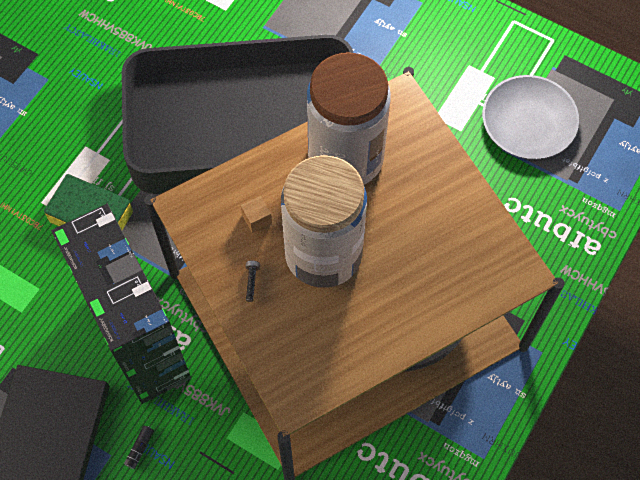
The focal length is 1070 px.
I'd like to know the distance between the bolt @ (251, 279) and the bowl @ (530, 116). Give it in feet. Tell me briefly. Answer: A straight line from the bolt @ (251, 279) to the bowl @ (530, 116) would be 1.7 ft long.
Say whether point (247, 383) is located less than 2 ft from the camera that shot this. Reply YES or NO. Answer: NO.
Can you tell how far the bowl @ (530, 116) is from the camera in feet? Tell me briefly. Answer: Seen from the camera, the bowl @ (530, 116) lies at a depth of 4.7 ft.
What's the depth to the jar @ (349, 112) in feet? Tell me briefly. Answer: The z-distance from the camera to the jar @ (349, 112) is 3.4 ft.
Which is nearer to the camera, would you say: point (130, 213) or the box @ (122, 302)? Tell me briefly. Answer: Of point (130, 213) and the box @ (122, 302), the shallower in depth is the box @ (122, 302).
